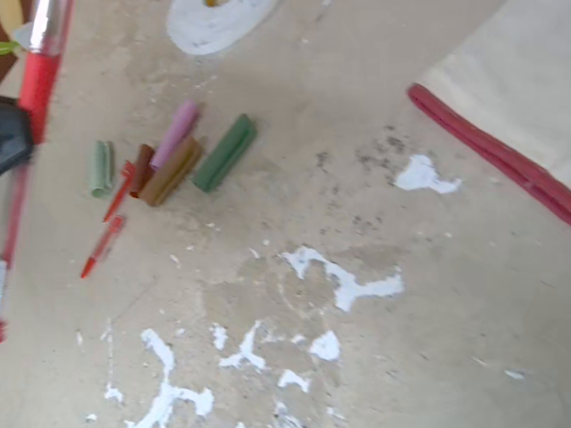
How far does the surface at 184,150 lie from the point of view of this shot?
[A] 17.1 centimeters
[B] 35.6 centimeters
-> B
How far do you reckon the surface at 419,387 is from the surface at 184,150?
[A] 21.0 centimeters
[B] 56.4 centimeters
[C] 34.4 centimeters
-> A
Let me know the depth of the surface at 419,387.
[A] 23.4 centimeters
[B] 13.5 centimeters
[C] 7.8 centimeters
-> A
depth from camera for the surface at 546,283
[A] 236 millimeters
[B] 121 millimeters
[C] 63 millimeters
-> A
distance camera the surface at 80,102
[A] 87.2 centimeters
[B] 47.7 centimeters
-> B
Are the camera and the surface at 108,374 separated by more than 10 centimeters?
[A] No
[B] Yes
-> B
